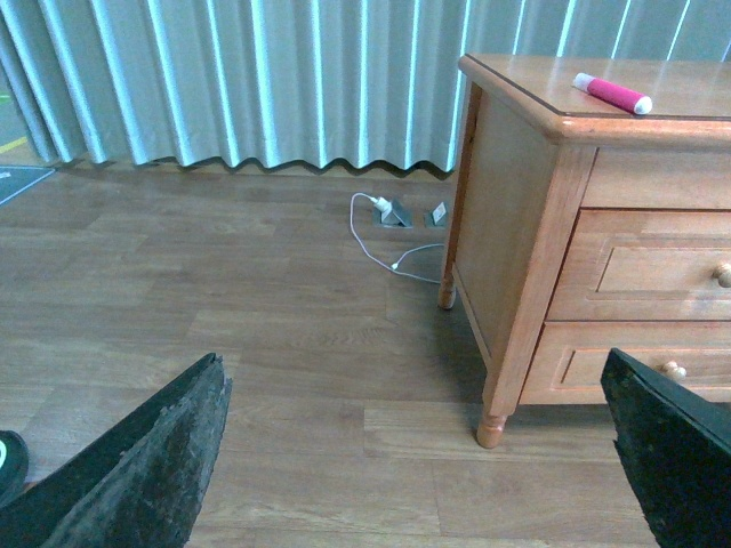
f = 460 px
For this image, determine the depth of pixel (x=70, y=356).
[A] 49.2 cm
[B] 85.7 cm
B

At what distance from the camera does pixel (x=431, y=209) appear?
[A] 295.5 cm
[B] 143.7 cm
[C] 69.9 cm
B

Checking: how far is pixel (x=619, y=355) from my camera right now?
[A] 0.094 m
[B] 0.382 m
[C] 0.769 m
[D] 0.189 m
A

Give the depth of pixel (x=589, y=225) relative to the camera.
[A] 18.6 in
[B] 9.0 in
A

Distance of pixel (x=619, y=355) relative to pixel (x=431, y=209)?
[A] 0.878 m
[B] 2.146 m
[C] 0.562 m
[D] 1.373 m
D

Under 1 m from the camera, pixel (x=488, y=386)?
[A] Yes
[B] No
A

